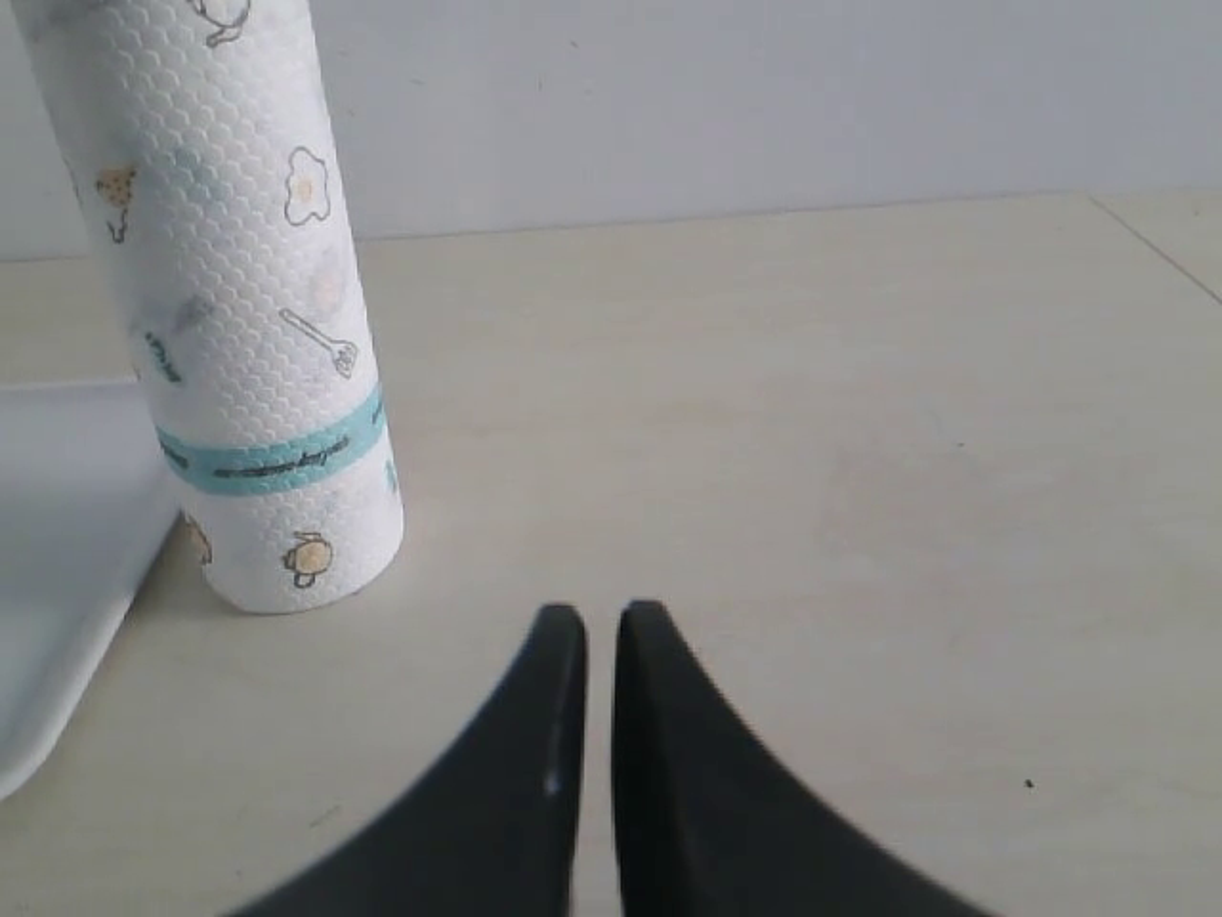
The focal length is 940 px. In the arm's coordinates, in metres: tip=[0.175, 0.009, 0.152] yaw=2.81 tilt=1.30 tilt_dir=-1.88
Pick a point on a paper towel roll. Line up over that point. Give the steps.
Paper towel roll: at (184, 104)
Spot straight below the gripper: below the picture
Gap right in the picture: about -0.117 m
Gap up in the picture: about 0.193 m
Picture right, in the arm's axes = (cos(yaw), sin(yaw)) = (cos(2.81), sin(2.81)) = (-0.946, 0.326)
Picture up, in the arm's axes = (-sin(yaw), cos(yaw)) = (-0.326, -0.946)
Move = gap right * picture right + gap up * picture up = -0.117 * (-0.946, 0.326) + 0.193 * (-0.326, -0.946) = (0.048, -0.221) m
Target = tip + move = (0.175, 0.009) + (0.048, -0.221) = (0.223, -0.212) m
Distance to move = sqrt(0.048^2 + (-0.221)^2) = 0.226 m
Already lined up (within 0.02 m)? 0.226 >= 0.02, so no
